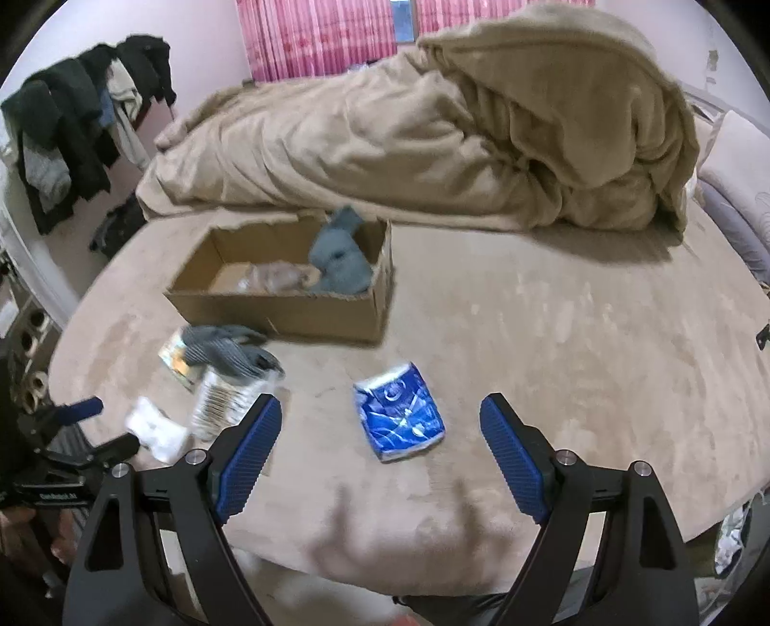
Prompt: What's the distance from my viewpoint to the blue packet at (x=399, y=419)?
Response: 22.4 centimetres

Prompt: check: width of the blue packet at (x=399, y=419) < 3 centimetres? Answer yes or no.
Response: no

Prompt: Estimate the camera's range to the rumpled tan blanket at (x=433, y=144).
Response: 34.7 centimetres

Prompt: what is distance of the box at (x=288, y=308) to the camera
Response: 26.6 centimetres

